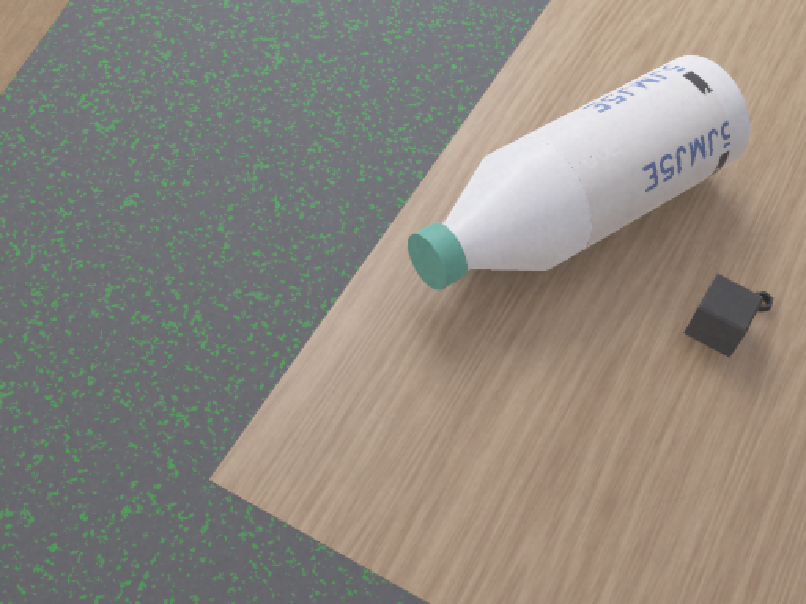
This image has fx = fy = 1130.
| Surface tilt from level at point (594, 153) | 13° |
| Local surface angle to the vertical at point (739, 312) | 90° |
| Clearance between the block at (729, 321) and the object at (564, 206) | 5 centimeters |
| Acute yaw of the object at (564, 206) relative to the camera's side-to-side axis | 36° |
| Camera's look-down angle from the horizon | 56° |
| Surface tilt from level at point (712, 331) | 90° |
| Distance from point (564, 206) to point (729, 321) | 10 centimeters |
